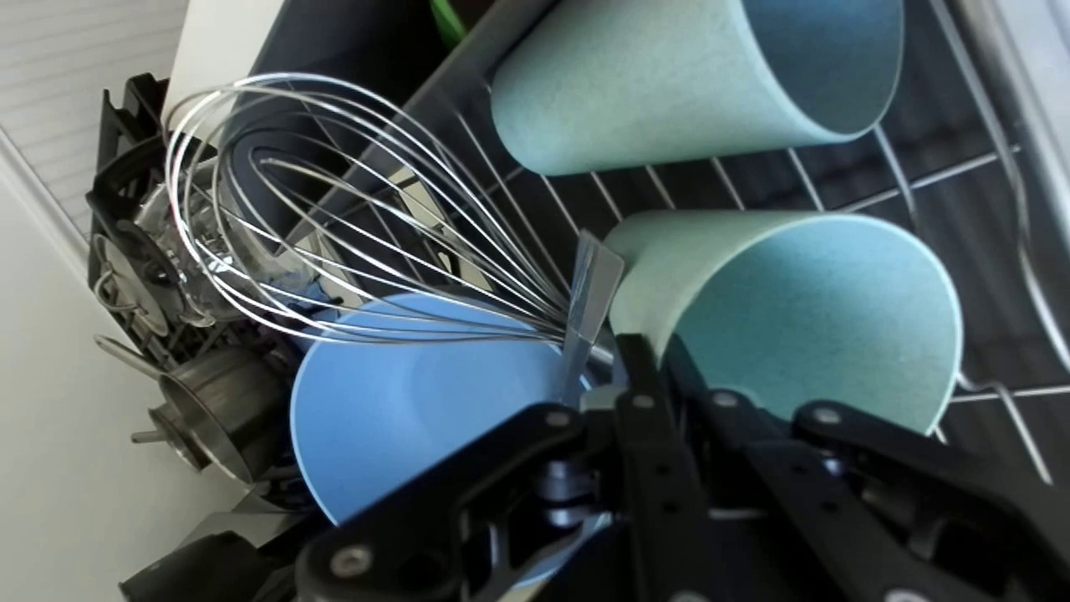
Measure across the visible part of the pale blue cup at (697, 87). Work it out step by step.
Real span ≈ 14.0 cm
Edge pixels: (492, 87), (894, 87)
Span in pixels = 894 - 492 = 402 px
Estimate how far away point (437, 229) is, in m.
0.412
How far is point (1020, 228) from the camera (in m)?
0.195
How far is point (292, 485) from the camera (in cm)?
108.4
